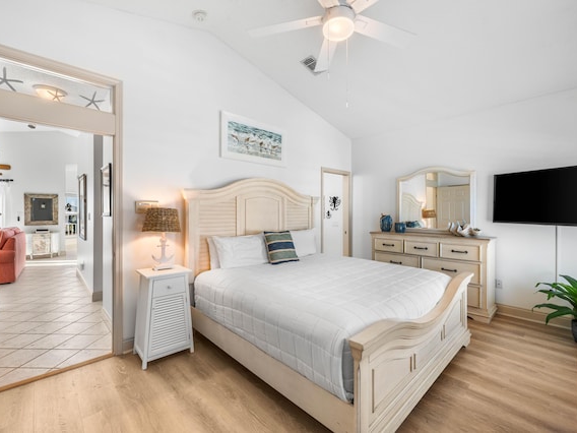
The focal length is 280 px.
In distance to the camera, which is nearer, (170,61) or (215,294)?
(215,294)

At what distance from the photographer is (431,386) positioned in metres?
2.08

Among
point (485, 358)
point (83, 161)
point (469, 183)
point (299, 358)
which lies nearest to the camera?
point (299, 358)

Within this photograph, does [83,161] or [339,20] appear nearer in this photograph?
[339,20]

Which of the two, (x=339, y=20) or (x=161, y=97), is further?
(x=161, y=97)

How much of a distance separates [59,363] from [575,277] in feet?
16.8

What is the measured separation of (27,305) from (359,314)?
4588 millimetres

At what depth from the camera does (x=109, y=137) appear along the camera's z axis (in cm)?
304

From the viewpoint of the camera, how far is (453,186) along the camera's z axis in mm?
3873

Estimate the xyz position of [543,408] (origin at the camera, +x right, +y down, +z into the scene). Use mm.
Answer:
(1676, 1255, 1809)

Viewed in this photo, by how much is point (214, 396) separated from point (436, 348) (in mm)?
1651

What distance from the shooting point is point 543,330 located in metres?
2.97

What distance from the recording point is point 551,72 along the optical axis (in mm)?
2795

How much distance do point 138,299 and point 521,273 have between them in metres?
4.25

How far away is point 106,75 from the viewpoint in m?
2.59

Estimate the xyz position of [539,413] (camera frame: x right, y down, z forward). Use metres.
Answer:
(1.61, 1.26, 1.77)

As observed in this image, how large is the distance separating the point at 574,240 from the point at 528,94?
1702 mm

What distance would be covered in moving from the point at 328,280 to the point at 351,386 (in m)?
0.99

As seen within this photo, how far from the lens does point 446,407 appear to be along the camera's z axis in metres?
1.85

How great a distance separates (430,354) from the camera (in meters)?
2.02

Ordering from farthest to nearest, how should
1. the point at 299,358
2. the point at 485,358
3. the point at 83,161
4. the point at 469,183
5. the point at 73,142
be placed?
the point at 73,142
the point at 83,161
the point at 469,183
the point at 485,358
the point at 299,358

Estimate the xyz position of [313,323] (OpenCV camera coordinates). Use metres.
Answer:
(0.14, 0.61, 1.61)

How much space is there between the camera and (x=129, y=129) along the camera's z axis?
8.95ft
